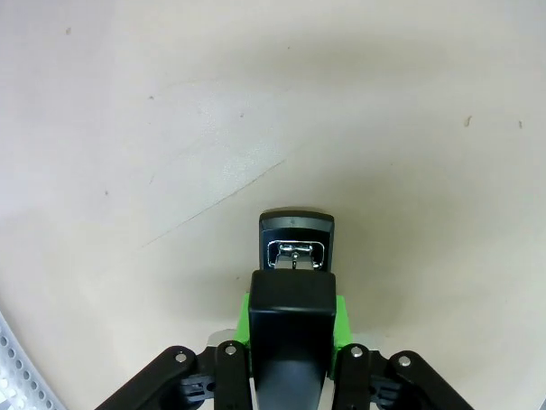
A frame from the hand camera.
The camera is separated from pixel (x=383, y=100) by 13.0 cm.
The camera is separated from pixel (x=384, y=312) by 16.2 cm.
The camera is separated from pixel (x=516, y=162) by 13.3 cm.
The camera is separated from pixel (x=502, y=143) by 13.1 cm.
The camera is separated from pixel (x=478, y=160) by 13.4 cm.
The camera is separated from pixel (x=411, y=239) by 14.9 cm.
